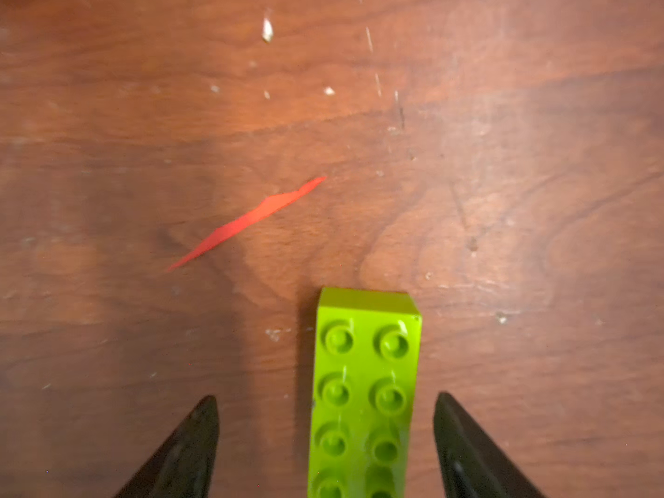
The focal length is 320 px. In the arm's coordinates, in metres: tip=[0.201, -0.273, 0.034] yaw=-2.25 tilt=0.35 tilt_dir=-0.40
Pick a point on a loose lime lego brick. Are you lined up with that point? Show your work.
Loose lime lego brick: at (366, 393)
Where the gripper would land: (330, 402)
Error right in the picture ≈ 0.010 m
Error up in the picture ≈ 0.003 m
Picture right, in the arm's axes = (cos(yaw), sin(yaw)) = (cos(-2.25), sin(-2.25)) = (-0.628, -0.778)
Picture up, in the arm's axes = (-sin(yaw), cos(yaw)) = (0.778, -0.628)
Move = error right * picture right + error up * picture up = 0.010 * (-0.628, -0.778) + 0.003 * (0.778, -0.628) = (-0.004, -0.010) m
Target = tip + move = (0.201, -0.273) + (-0.004, -0.010) = (0.197, -0.283) m
Distance to move = sqrt((-0.004)^2 + (-0.010)^2) = 0.011 m
Lined up (within 0.02 m)? 0.011 < 0.02, so yes
